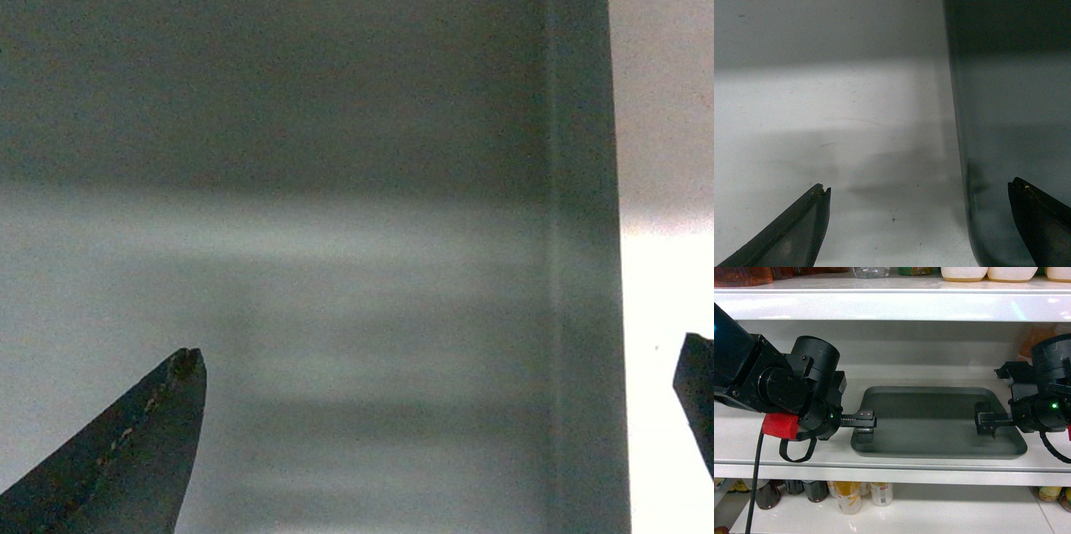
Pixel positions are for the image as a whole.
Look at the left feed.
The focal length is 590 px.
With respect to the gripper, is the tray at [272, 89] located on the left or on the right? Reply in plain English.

Left, as far as I can tell.

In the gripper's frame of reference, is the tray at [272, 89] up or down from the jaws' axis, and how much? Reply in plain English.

It's 30 mm up.

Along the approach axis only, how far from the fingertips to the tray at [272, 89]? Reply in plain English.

61 mm.

